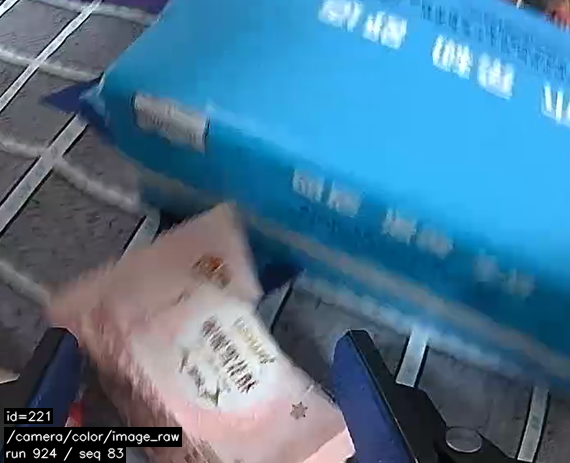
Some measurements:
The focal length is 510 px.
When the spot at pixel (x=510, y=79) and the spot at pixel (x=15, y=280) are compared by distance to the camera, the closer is the spot at pixel (x=510, y=79).
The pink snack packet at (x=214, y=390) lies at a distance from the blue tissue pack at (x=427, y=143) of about 2.8 inches.
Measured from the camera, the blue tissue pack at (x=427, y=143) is 3.9 inches away.
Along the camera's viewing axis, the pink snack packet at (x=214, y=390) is 4.5 inches out.
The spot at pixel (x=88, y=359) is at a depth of 4.8 inches.
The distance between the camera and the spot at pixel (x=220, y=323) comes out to 4.7 inches.
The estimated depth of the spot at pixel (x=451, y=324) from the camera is 5.0 inches.
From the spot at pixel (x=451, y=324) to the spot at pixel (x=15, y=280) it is 4.8 inches.
